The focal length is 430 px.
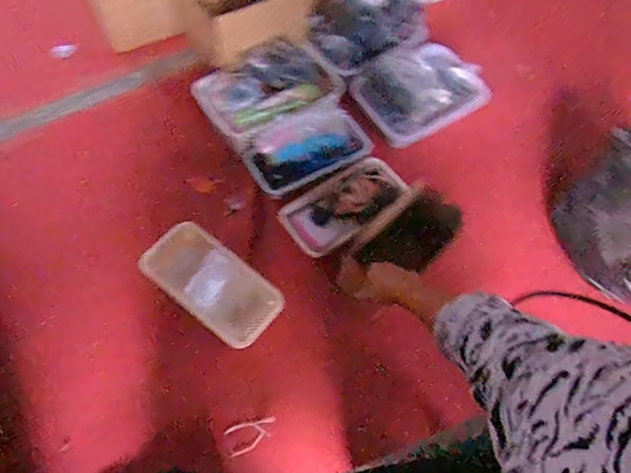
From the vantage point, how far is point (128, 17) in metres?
1.069

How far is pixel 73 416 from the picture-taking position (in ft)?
2.264

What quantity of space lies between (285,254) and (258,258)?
5.5 centimetres

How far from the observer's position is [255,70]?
984 millimetres

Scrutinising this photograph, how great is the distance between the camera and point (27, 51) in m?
1.174

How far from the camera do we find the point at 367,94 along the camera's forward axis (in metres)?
1.007

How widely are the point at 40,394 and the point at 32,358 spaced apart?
0.063 metres

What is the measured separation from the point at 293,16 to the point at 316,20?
0.144 metres

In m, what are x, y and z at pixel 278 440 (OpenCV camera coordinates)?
(-0.063, 0.344, 0.715)

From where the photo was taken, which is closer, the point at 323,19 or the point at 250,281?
the point at 250,281

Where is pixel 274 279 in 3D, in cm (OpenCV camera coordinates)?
(-7.9, 8.3, 82.4)

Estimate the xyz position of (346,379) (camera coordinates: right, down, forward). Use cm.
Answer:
(5.4, 24.9, 74.2)

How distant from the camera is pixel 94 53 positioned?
1.208m

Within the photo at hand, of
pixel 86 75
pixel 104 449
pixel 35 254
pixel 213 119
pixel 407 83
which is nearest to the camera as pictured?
pixel 104 449

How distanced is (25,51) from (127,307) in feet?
2.825

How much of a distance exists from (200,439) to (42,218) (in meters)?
0.496

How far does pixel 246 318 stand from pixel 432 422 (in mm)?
363

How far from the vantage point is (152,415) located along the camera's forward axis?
717mm

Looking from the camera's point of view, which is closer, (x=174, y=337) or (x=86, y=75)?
(x=174, y=337)

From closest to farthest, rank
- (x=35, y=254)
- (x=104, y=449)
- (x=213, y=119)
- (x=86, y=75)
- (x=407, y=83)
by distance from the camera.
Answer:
(x=104, y=449) → (x=35, y=254) → (x=213, y=119) → (x=407, y=83) → (x=86, y=75)

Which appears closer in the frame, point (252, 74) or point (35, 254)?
point (35, 254)

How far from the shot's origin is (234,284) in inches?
32.27

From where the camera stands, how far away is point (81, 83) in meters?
1.218
